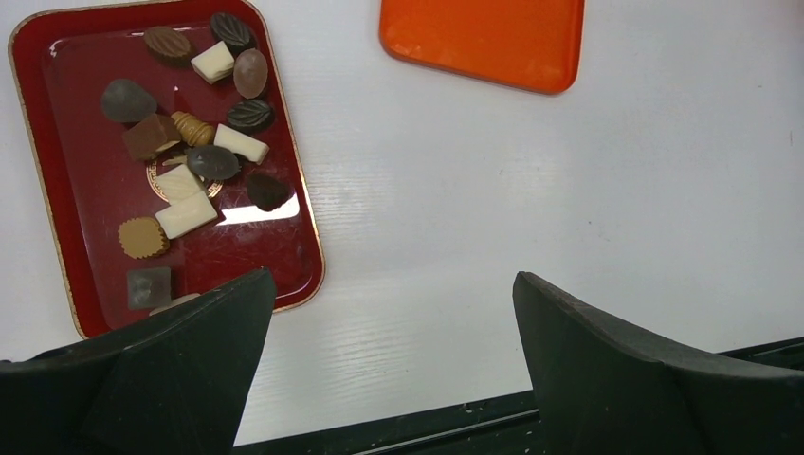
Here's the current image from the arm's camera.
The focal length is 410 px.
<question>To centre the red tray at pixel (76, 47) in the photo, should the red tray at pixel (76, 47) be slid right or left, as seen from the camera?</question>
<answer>right</answer>
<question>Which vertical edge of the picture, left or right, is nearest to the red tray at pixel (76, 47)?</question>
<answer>left</answer>
